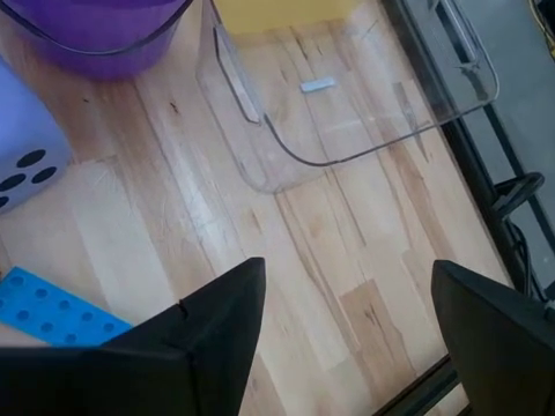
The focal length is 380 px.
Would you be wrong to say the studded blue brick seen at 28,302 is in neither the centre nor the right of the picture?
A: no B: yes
A: no
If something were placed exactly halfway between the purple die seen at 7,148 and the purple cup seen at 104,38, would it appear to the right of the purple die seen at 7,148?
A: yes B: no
A: yes
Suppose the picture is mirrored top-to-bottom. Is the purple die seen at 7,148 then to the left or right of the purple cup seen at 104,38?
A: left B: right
A: left
